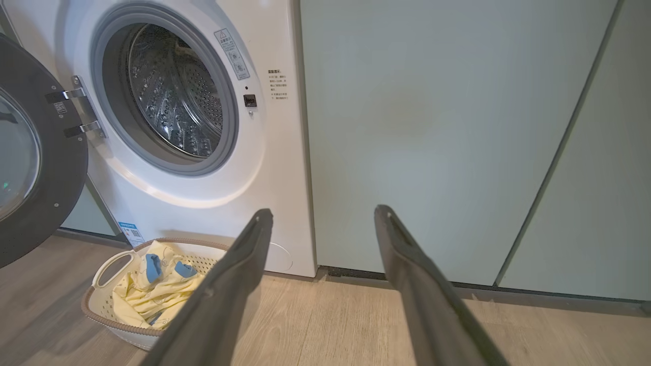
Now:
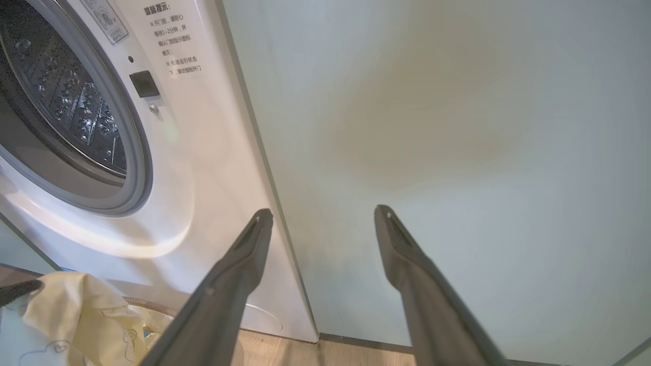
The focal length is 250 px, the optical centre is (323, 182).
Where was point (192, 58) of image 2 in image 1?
[284, 93]
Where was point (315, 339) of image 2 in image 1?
[313, 274]
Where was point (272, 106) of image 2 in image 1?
[317, 118]
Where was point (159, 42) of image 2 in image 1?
[271, 85]
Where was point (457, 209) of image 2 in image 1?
[398, 174]
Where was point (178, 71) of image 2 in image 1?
[276, 98]
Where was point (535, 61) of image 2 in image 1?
[424, 110]
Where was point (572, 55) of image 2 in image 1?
[437, 109]
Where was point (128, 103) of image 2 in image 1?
[235, 108]
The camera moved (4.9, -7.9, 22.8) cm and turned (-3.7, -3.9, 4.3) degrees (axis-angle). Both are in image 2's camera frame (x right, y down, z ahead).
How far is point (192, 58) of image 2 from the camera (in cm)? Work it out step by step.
Same point in image 1: (284, 93)
Lens distortion: small
With the camera's turn undone = (284, 93) rotated by (3.7, 3.9, -4.3) degrees = (293, 78)
Disparity in x = 293 - 192 = 101 px
Pixels from centre = 293 - 323 = -30 px
Depth = (focal length * move right - pixels from centre * move ahead) / disparity = (250 * 4.9 - (-30) * 22.8) / 101 = (1225 - (-684)) / 101 = 1909 / 101 = 18.9 cm
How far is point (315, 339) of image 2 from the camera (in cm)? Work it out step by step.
Same point in image 1: (313, 274)
Lens distortion: small
With the camera's turn undone = (313, 274) rotated by (3.7, 3.9, -4.3) degrees = (336, 256)
Disparity in y = 256 - 339 = -83 px
Pixels from centre = 256 - 182 = 74 px
Depth = (focal length * move down - pixels from centre * move ahead) / disparity = (250 * (-7.9) - 74 * 22.8) / (-83) = (-1975 - 1687.2) / (-83) = -3662.2 / (-83) = 44.1 cm
